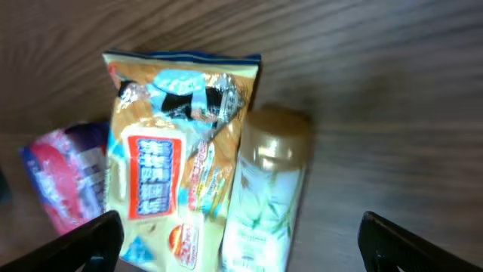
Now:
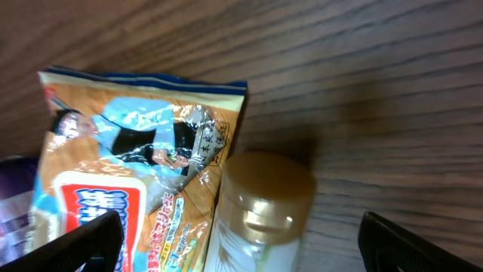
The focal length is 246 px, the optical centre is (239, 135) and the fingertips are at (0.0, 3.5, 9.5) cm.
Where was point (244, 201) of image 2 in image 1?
[258, 139]
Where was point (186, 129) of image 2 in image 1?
[214, 93]
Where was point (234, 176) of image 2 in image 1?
[250, 123]
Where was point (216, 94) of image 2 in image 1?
[236, 65]
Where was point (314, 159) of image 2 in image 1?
[313, 113]
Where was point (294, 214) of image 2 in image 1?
[293, 147]
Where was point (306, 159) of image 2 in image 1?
[307, 114]
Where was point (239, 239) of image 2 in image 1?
[255, 169]
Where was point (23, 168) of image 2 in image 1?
[90, 131]
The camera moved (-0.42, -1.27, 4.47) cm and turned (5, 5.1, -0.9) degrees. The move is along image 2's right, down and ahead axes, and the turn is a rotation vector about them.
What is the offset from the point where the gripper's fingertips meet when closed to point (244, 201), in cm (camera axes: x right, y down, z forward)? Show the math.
Match in image 1: (258, 139)
Lens distortion: small
With the camera's turn undone = (258, 139) rotated by (-5, -5.1, 0.9) degrees = (236, 161)
Parallax in y = 161 - 201 = -40 px
Pixels from centre = 161 - 135 = 26 px
Depth = (focal length * move down - pixels from centre * move ahead) / parallax = (246 * (-1.27) - 26 * 4.47) / (-40) = (-312.42 - 116.22) / (-40) = -428.64 / (-40) = 10.7 cm
Right of the camera = (x - centre x) * depth / focal length = (244 - 239) * 10.7 / 246 = 0.2 cm
Down from the camera = (y - centre y) * depth / focal length = (201 - 135) * 10.7 / 246 = 2.9 cm
From the fingertips = (right, down, depth) - fingertips = (0.2, 2.9, 10.7) - (0.0, 3.5, 9.5) = (0.2, -0.6, 1.2) cm
Between the fingers? maybe
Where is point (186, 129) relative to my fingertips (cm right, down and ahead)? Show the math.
Match in image 1: (214, 93)
Lens distortion: small
With the camera's turn undone = (214, 93) rotated by (-5, -5.1, 0.9) degrees = (193, 114)
Parallax in y = 114 - 129 = -15 px
Pixels from centre = 114 - 135 = -21 px
Depth = (focal length * move down - pixels from centre * move ahead) / parallax = (246 * (-1.27) - (-21) * 4.47) / (-15) = (-312.42 - (-93.87)) / (-15) = -218.55 / (-15) = 14.6 cm
Right of the camera = (x - centre x) * depth / focal length = (186 - 239) * 14.6 / 246 = -3.1 cm
Down from the camera = (y - centre y) * depth / focal length = (129 - 135) * 14.6 / 246 = -0.4 cm
From the fingertips = (right, down, depth) - fingertips = (-3.1, -0.4, 14.6) - (0.0, 3.5, 9.5) = (-3.1, -3.9, 5.1) cm
Between the fingers? no
